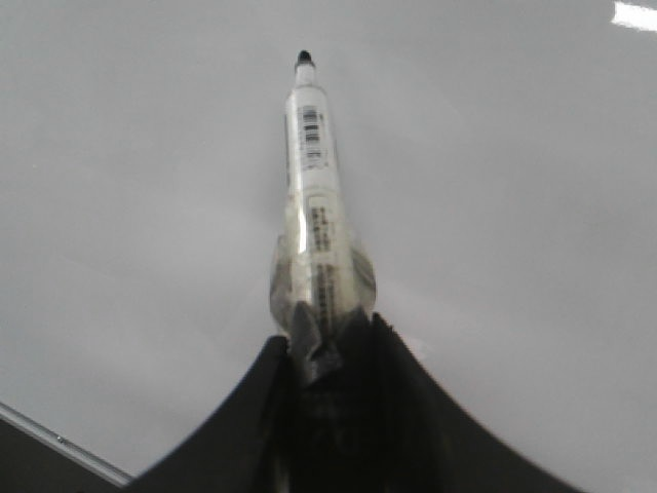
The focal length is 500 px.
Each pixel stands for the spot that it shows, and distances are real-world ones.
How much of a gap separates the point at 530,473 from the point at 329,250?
0.294 ft

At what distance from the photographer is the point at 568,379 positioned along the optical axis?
215 millimetres

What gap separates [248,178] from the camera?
25.3 cm

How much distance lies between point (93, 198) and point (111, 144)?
0.033 meters

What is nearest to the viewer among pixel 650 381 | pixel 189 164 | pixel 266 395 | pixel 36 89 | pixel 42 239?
pixel 266 395

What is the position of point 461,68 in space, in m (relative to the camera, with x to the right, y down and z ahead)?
(0.062, -0.076, 0.232)

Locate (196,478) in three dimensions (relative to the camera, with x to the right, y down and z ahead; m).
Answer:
(-0.016, 0.031, 0.065)

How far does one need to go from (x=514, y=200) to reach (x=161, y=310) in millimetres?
201

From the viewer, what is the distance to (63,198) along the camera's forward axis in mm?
292

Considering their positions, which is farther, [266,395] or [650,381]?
[650,381]

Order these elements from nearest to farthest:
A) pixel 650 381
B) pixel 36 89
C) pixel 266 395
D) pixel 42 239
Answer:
pixel 266 395, pixel 650 381, pixel 36 89, pixel 42 239

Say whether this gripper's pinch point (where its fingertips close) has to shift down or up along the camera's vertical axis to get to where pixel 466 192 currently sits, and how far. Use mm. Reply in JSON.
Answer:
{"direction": "up", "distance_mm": 51}

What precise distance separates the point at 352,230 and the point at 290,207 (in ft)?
0.211

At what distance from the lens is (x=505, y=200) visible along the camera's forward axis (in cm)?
22.3

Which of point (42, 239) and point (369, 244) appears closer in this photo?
point (369, 244)

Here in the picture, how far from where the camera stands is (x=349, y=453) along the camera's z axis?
82mm

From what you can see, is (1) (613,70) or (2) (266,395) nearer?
(2) (266,395)

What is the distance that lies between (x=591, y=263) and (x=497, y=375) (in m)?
0.063

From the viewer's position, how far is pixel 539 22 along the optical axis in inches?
8.85

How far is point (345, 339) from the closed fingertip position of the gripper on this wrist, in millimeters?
12

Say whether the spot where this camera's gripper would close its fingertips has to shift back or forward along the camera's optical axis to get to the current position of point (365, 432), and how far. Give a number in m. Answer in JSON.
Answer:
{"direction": "back", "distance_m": 0.042}

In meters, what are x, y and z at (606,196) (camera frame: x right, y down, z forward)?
(0.119, -0.016, 0.215)

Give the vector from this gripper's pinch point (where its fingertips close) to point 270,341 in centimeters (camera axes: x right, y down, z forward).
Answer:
(-1.6, -0.7, 0.2)

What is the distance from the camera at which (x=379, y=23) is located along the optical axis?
0.794 feet

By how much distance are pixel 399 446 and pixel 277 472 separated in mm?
19

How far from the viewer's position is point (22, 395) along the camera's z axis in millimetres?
392

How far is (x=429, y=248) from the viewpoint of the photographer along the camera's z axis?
0.757 ft
